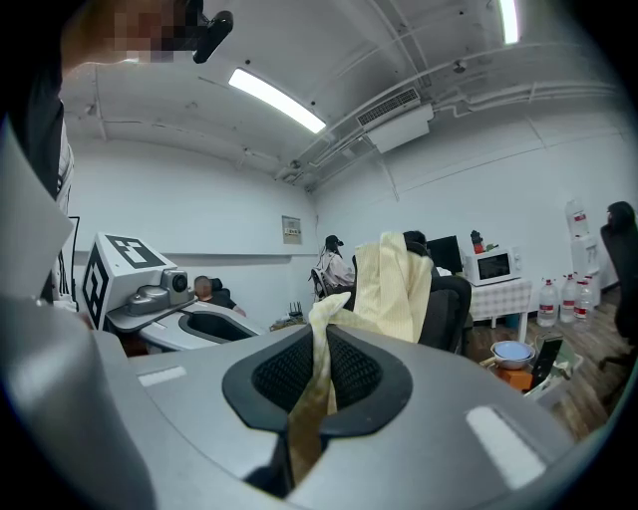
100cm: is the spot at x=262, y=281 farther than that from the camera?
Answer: Yes
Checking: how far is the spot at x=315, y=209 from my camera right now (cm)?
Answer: 348.8cm
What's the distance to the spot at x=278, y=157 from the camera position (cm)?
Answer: 255.0cm
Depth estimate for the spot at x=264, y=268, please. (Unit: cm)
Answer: 247.3cm
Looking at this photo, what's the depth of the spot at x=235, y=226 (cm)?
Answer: 216.0cm
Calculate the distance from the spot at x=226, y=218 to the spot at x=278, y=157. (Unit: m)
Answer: 1.510m
